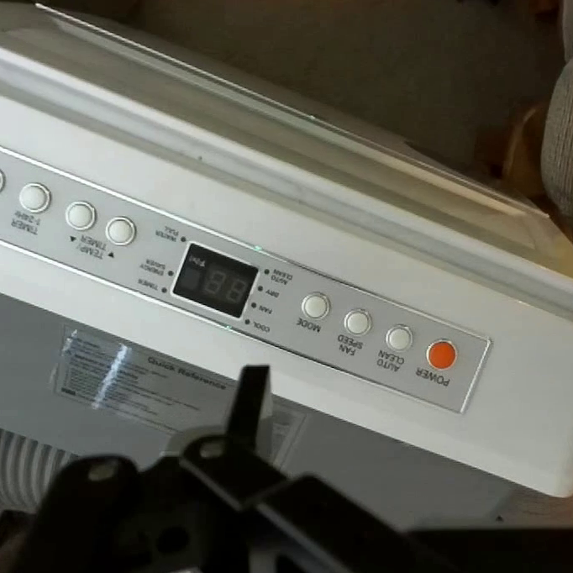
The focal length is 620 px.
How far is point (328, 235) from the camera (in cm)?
34.6
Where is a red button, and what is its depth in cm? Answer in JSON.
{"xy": [441, 354], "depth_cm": 35.8}
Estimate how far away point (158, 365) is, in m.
0.377
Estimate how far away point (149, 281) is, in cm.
34.4
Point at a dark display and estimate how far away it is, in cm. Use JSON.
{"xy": [217, 278], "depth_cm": 34.7}
